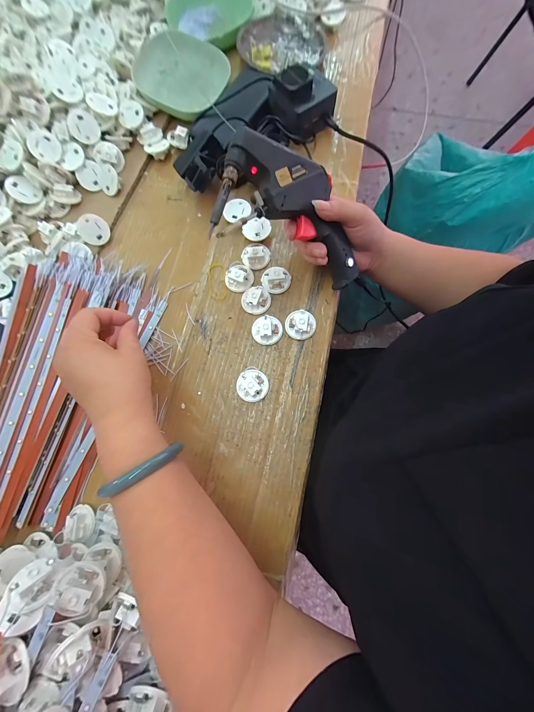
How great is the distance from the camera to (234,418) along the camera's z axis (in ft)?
1.033

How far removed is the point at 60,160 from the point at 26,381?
1.057 feet

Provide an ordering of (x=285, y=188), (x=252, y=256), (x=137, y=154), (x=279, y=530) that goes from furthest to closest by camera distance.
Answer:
(x=137, y=154), (x=252, y=256), (x=279, y=530), (x=285, y=188)

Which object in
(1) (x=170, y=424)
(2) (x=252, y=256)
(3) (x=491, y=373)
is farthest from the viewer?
(2) (x=252, y=256)

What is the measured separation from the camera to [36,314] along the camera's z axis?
12.76 inches

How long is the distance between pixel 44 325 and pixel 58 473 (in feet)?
0.581

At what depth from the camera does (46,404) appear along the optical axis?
30.8 centimetres

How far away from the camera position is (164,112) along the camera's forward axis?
16.34 inches

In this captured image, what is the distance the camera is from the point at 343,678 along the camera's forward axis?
0.140 m

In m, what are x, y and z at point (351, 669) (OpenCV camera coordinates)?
(0.047, 0.174, 0.145)

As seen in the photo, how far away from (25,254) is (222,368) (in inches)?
12.36

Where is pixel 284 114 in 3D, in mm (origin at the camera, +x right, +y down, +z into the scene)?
(25, -345, 373)

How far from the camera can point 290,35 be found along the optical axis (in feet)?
1.477

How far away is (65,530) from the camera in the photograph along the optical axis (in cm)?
27.8

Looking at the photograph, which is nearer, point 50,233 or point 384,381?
point 384,381

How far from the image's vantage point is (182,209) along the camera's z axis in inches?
15.42

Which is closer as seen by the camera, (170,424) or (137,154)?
(170,424)

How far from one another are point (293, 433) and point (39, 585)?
26.0 cm

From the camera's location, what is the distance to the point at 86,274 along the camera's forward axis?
33.8cm

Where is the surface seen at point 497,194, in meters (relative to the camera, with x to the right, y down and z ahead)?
(0.427, -0.298, 0.484)

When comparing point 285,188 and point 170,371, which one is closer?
point 285,188

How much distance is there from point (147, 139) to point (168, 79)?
0.137m

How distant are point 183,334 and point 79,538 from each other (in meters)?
0.250
